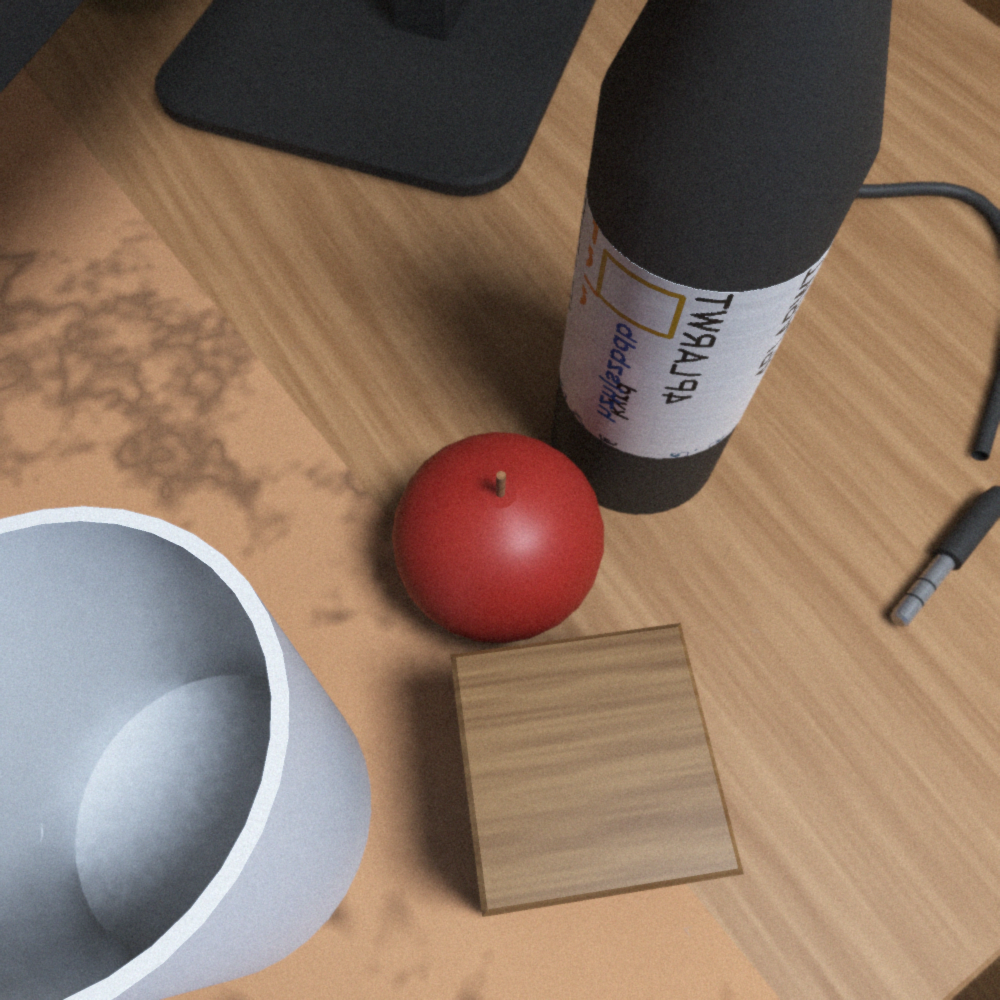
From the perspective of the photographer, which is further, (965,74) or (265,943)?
(965,74)

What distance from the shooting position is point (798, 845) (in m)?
0.241

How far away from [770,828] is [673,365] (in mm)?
139

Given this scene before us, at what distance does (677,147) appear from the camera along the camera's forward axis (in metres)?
0.160

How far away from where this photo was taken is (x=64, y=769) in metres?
0.225

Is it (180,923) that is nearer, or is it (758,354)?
(180,923)

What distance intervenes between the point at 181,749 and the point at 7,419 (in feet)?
0.465

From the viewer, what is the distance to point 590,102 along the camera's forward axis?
0.380 m

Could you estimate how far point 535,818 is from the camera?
186 millimetres

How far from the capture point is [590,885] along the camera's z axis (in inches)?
7.09

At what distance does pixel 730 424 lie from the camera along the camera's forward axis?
0.247 m

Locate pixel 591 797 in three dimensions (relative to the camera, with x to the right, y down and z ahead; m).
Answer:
(0.021, 0.067, 0.188)

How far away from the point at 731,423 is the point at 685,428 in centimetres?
2.0

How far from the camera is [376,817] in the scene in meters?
0.240

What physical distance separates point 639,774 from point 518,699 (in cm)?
3.2

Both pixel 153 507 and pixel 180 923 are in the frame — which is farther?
pixel 153 507

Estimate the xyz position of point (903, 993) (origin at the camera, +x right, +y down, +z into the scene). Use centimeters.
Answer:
(10.9, 13.3, 22.5)
